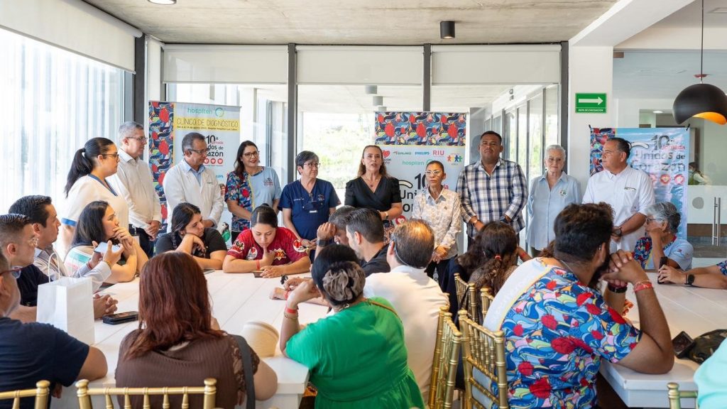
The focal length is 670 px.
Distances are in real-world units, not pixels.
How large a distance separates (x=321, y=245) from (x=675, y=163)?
14.8 ft

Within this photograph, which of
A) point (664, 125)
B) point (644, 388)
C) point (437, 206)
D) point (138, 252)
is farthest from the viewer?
point (664, 125)

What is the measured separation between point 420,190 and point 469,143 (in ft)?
6.96

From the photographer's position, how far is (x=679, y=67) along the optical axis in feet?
24.3

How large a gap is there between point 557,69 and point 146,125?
15.6 feet

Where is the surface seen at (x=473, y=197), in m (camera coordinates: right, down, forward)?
(1.06, -0.07, 6.41)

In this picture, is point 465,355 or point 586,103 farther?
point 586,103

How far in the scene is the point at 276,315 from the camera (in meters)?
3.10

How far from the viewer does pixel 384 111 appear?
748 cm

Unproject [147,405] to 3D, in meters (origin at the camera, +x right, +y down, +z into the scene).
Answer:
(-0.57, 0.52, 1.74)

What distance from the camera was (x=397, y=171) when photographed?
723 centimetres

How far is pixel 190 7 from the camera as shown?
6.20 metres

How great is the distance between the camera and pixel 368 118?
8141 millimetres

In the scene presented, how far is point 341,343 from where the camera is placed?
221 cm

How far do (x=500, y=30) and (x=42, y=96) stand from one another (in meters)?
4.51

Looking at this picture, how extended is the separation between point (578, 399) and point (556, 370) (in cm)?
15

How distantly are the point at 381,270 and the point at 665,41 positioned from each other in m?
5.41

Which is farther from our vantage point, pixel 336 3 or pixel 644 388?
pixel 336 3

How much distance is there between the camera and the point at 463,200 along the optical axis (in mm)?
6457

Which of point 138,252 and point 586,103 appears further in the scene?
point 586,103

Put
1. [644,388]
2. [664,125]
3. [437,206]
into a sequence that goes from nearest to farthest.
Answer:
[644,388], [437,206], [664,125]

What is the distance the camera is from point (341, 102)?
807cm

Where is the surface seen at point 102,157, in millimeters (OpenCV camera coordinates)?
(-1885, -341, 4820)
